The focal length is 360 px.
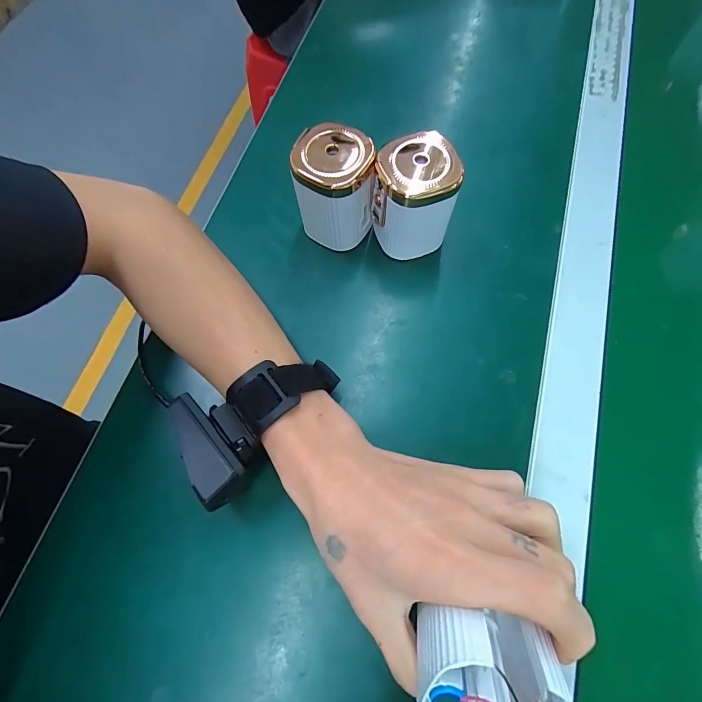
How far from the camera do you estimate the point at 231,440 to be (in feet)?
0.728

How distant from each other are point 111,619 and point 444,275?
326 mm

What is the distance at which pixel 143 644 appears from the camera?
21.9 cm

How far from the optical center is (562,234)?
305mm

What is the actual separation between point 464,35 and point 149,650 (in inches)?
34.24

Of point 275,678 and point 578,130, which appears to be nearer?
point 275,678

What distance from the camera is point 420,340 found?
28.0 cm

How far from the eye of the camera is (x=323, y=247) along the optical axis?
30.8 centimetres

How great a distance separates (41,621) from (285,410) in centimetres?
20.0

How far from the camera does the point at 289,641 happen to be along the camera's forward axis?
0.716 feet

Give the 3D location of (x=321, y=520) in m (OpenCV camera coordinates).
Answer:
(-0.015, 0.089, 0.192)

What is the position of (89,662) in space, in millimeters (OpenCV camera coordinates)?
(-155, 185, 216)

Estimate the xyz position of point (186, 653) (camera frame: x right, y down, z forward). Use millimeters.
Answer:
(-98, 180, 217)

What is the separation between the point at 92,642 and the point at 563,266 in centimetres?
41.6

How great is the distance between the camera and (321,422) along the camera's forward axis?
8.71 inches

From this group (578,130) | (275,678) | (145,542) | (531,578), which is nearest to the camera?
(531,578)

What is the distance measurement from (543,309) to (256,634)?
0.297m

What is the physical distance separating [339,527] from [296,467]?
4.1 cm

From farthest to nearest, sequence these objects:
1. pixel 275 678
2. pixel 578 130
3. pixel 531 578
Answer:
pixel 578 130 → pixel 275 678 → pixel 531 578

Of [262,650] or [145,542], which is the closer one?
[262,650]

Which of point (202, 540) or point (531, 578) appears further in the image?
point (202, 540)

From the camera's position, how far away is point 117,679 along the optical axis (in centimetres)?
21.4

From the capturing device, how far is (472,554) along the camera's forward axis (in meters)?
0.156
